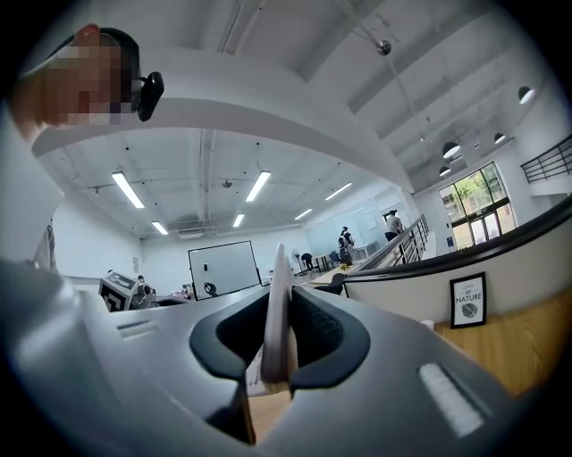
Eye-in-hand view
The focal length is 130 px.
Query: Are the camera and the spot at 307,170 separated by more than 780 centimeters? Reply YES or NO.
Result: NO
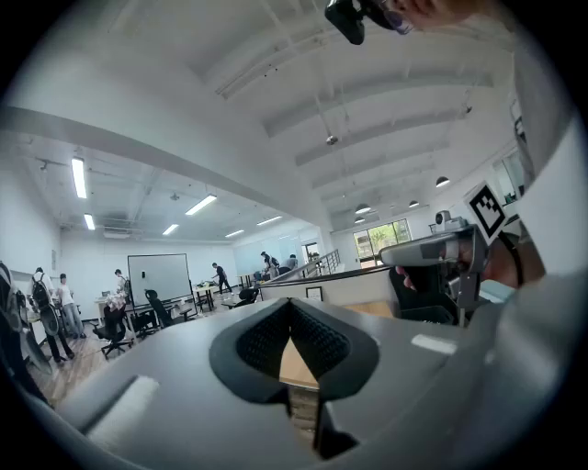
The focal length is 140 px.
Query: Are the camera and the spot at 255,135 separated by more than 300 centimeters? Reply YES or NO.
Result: NO
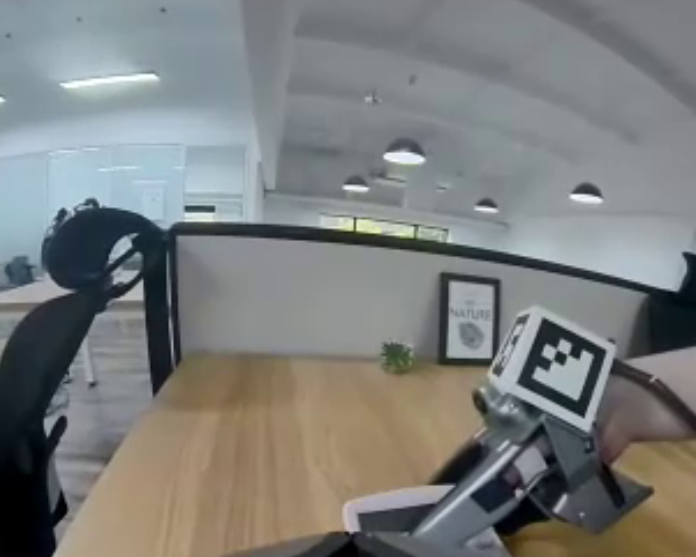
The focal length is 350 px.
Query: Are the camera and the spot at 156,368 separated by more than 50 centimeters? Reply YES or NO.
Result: YES
